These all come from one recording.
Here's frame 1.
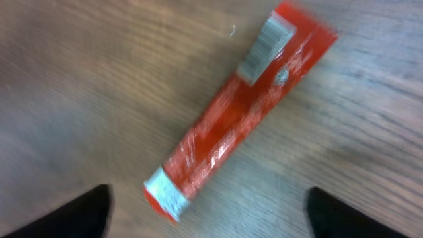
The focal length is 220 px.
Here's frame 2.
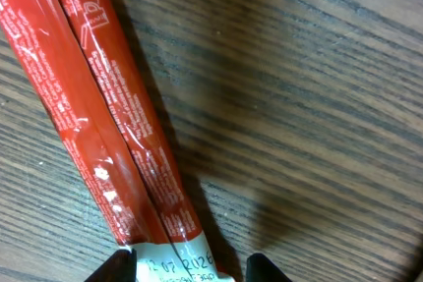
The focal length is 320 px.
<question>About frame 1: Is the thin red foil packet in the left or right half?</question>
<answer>right</answer>
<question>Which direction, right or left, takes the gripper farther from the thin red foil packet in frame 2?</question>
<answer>right</answer>
